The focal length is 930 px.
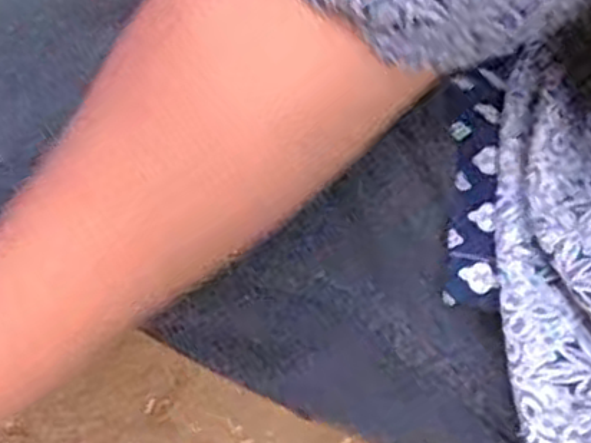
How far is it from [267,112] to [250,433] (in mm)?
345

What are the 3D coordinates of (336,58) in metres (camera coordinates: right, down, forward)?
(0.014, -0.059, 0.342)

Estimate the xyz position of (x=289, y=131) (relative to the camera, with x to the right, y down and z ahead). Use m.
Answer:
(-0.003, -0.033, 0.347)

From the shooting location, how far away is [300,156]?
0.354m

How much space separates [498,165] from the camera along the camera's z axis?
14.59 inches

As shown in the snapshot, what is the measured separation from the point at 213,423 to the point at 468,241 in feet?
1.049

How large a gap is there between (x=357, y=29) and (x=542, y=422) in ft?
0.473

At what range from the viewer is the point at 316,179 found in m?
0.361

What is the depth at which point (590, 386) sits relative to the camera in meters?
0.316

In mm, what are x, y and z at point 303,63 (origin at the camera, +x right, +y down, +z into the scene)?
(2, -56, 337)

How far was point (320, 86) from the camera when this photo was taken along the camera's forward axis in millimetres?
344

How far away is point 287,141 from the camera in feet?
1.144

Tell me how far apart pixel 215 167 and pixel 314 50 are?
54mm

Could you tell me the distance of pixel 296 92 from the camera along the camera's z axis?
1.119 ft

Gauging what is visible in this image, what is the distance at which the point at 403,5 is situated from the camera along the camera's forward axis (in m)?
0.308

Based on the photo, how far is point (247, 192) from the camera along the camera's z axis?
35.0cm
